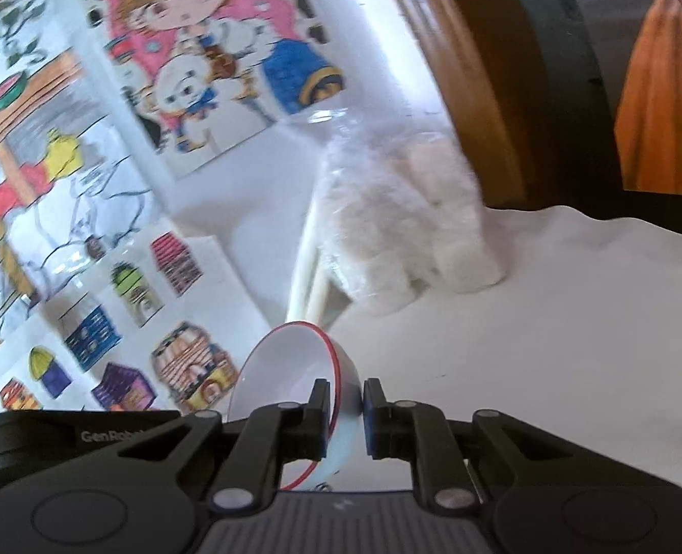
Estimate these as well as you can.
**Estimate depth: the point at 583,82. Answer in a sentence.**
It's about 46.3 cm away.

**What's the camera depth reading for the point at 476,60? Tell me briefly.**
Around 39.4 cm.

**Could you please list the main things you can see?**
Gripper, red-rimmed white container, clear plastic bag, colourful drawings, white surface

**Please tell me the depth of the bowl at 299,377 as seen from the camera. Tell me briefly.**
Somewhere near 18.7 cm.

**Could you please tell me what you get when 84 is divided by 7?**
84 divided by 7 is 12.

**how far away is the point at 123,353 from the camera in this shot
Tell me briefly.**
34.0 cm.

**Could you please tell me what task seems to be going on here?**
Gripping a white, red-rimmed cup or bowl

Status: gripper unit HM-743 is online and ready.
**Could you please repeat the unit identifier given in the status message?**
HM-743

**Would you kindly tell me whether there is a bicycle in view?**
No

